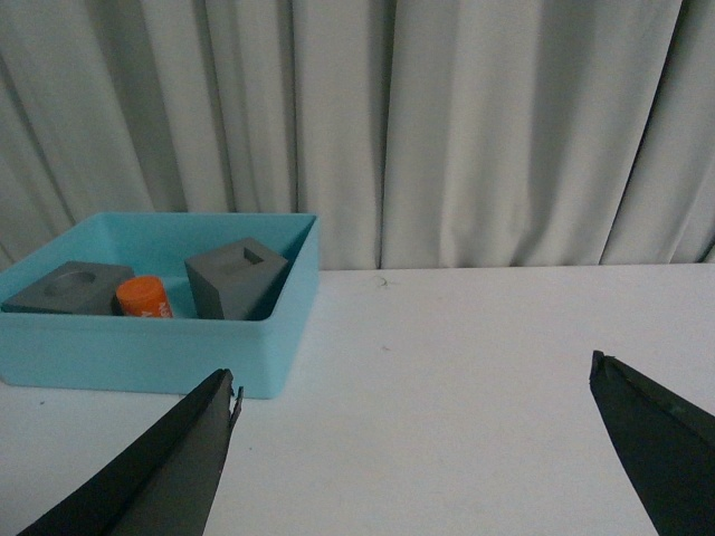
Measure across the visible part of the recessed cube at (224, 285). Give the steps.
Actual size: about 11.2 cm
Edges: (193, 293), (282, 271)
Apparent size = sqrt((282 - 193)^2 + (293 - 271)^2) = 92 px
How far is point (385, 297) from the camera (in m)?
0.601
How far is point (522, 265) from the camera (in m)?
0.671
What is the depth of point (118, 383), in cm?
45.2
